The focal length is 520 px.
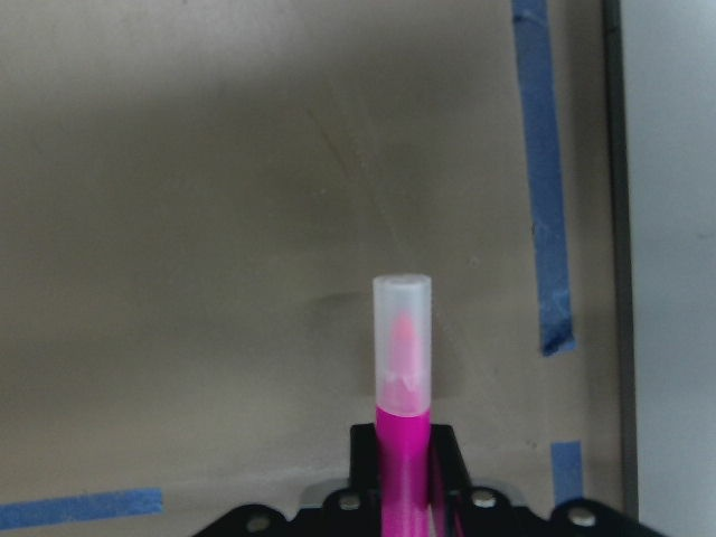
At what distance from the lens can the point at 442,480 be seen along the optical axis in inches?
4.97

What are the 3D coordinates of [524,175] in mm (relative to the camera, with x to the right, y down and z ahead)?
(47, -27, 151)

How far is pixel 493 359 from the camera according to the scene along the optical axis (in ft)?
0.532

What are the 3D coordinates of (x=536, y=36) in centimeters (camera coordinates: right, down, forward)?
(4.9, -6.5, 14.4)

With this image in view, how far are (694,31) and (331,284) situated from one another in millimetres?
123

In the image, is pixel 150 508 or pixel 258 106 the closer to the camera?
pixel 258 106

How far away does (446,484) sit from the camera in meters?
0.123

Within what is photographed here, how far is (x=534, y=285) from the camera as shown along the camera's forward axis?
0.517 ft

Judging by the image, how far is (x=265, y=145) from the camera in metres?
0.151

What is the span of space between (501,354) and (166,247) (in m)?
0.108

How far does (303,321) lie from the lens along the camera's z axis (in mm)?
160

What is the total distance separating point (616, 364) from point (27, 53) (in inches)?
7.81

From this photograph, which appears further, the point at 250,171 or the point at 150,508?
the point at 150,508

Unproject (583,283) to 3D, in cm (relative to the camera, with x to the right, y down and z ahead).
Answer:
(6.7, 0.5, 15.7)

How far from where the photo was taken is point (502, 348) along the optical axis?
0.161m

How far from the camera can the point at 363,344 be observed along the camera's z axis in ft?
0.530

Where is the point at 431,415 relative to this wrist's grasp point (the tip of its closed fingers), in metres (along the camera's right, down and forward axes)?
(0.010, -0.011, 0.005)

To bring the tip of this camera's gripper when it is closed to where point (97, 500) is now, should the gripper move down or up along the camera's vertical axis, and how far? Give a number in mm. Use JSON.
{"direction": "down", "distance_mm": 20}

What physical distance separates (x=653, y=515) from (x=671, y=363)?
5.2 centimetres

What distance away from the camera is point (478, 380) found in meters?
0.164

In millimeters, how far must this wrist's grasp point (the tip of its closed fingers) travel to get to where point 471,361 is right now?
37

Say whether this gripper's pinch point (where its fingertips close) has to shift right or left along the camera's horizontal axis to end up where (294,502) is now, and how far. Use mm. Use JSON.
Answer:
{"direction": "left", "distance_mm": 35}

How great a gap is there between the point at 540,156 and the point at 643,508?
0.385 feet

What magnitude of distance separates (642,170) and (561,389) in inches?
2.77
